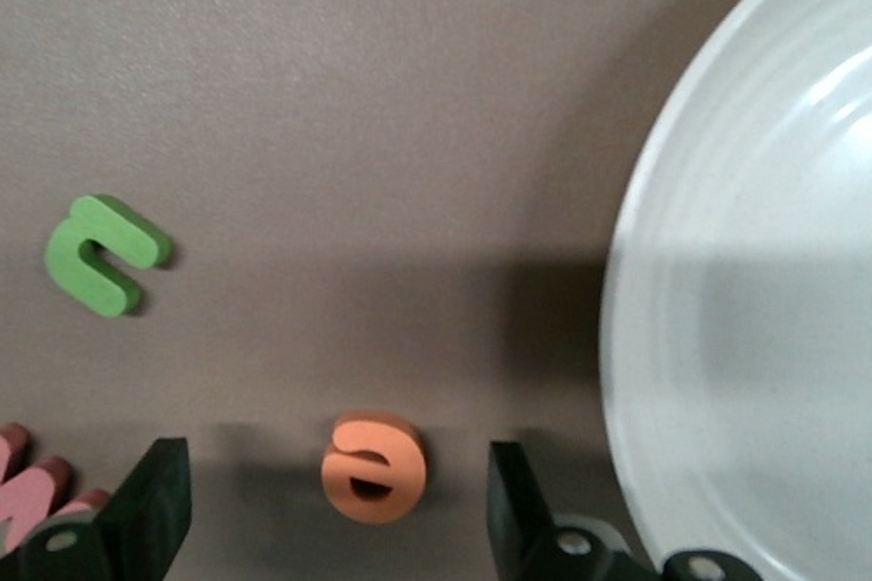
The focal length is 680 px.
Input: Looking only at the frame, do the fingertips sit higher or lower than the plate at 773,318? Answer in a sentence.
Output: In the frame, the fingertips appear lower than the plate at 773,318.
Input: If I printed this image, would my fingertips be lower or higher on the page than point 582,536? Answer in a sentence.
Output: In the image, the fingertips appear higher than point 582,536.
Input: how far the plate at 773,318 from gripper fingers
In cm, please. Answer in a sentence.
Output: The separation between the fingertips and the plate at 773,318 measures 11 cm.
